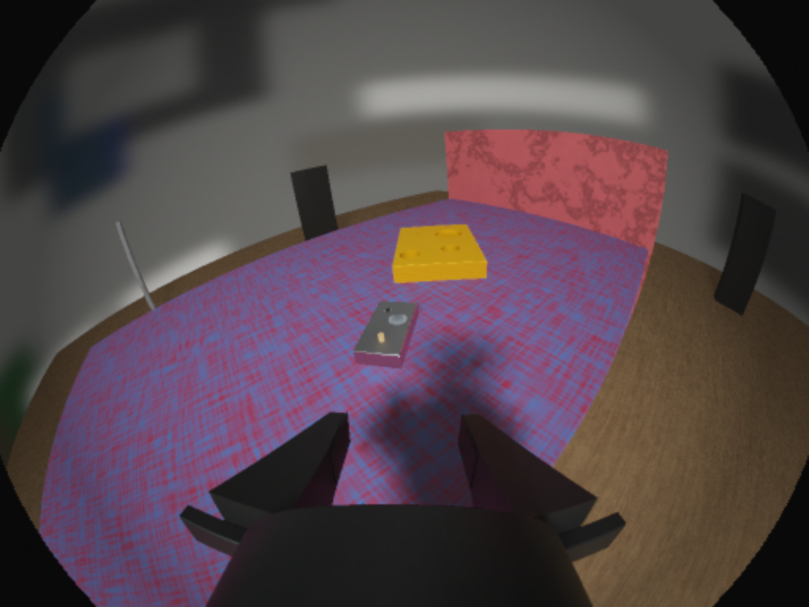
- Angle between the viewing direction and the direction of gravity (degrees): 57°
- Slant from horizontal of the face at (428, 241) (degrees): 1°
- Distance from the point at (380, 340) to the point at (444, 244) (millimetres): 236 millimetres
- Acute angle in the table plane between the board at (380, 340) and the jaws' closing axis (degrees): 78°
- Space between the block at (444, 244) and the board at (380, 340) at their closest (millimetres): 74 millimetres
